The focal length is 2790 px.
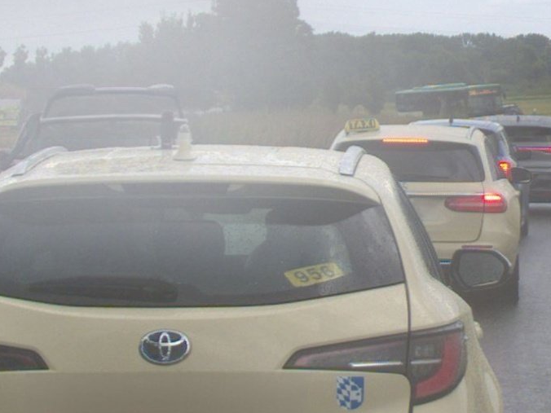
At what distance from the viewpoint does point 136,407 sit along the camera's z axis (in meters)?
6.87

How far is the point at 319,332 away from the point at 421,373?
272 mm

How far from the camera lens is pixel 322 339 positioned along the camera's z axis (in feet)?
22.7

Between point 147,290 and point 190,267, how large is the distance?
848 millimetres

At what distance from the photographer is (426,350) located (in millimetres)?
6943

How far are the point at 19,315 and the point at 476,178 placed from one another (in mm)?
15135

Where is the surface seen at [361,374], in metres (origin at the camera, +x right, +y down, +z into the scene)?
(0.21, 0.41, 6.91)

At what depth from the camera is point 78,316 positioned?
698 cm

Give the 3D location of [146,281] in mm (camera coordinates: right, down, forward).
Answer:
(-394, 229, 8563)

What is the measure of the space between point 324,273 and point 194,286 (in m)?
0.42

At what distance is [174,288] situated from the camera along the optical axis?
740cm

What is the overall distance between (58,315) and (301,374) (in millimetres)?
628

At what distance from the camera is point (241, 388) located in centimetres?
684

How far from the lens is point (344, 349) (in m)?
6.91

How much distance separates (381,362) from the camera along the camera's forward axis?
690cm

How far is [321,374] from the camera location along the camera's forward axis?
22.5 feet

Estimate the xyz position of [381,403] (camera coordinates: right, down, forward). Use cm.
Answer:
(26, 48, 688)
